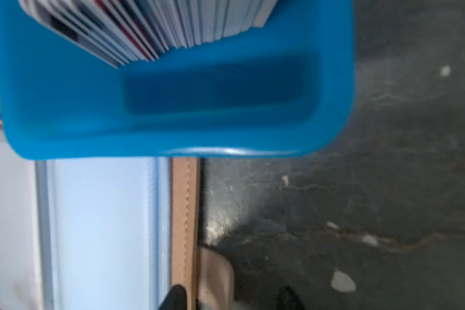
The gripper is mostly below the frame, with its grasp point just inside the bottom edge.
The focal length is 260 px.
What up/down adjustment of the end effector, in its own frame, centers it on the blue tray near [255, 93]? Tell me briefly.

6 centimeters up.

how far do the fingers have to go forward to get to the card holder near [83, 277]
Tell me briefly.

Approximately 2 centimeters.

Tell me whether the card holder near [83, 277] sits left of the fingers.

Yes

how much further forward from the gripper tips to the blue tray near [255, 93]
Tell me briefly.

Around 3 centimeters forward.

